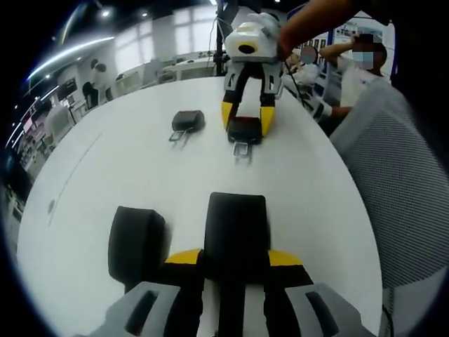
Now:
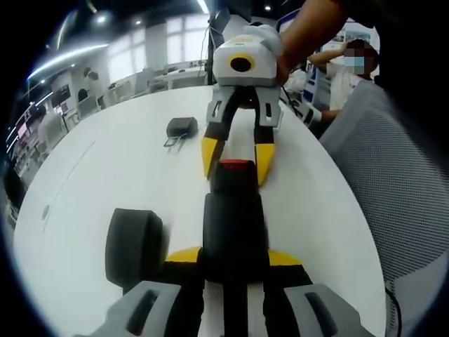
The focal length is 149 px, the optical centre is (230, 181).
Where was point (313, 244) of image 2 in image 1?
[316, 249]
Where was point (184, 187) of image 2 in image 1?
[188, 184]
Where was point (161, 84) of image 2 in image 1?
[169, 75]
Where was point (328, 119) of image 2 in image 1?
[339, 115]
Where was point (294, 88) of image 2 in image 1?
[305, 81]
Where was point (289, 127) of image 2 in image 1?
[298, 122]
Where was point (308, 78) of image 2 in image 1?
[319, 72]
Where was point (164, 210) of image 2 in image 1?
[167, 208]
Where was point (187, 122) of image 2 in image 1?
[193, 115]
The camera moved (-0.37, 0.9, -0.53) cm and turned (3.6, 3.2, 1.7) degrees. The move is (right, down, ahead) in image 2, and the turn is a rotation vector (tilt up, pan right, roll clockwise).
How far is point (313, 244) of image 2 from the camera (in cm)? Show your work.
Match in image 1: (316, 249)
Lens distortion: too large to triangulate
Depth by eye ≈ 12.8 cm
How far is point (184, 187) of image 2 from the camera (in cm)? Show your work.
Match in image 1: (188, 184)
Lens distortion: small
Corrected for the turn = (188, 184) rotated by (-3.6, -3.2, -1.7) degrees = (179, 195)
Parallax in y = 195 - 187 = 8 px, too small to triangulate
Depth by eye ≈ 18.0 cm
